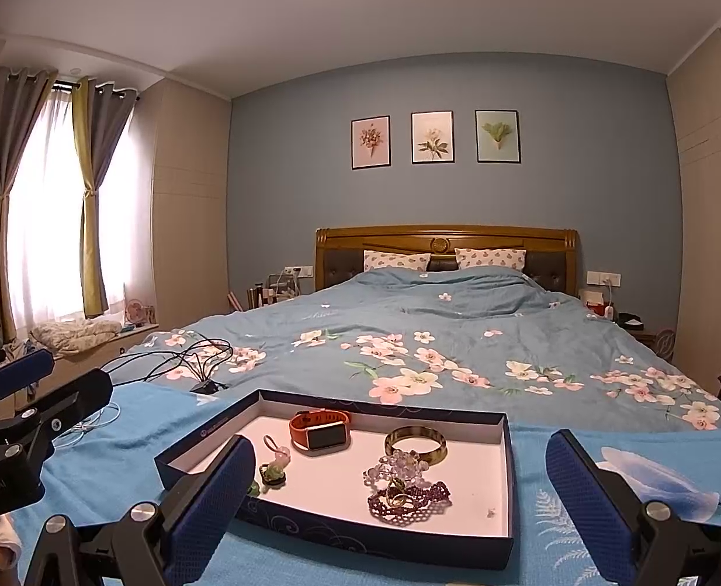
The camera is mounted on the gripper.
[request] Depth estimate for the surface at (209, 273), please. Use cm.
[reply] 283.5
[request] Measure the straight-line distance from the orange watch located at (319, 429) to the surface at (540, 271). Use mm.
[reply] 2062
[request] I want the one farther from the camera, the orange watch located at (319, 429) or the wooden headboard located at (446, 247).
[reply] wooden headboard
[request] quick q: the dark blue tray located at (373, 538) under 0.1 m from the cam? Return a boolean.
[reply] false
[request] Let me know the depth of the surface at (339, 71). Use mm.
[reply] 2500
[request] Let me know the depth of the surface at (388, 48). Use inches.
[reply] 86.2
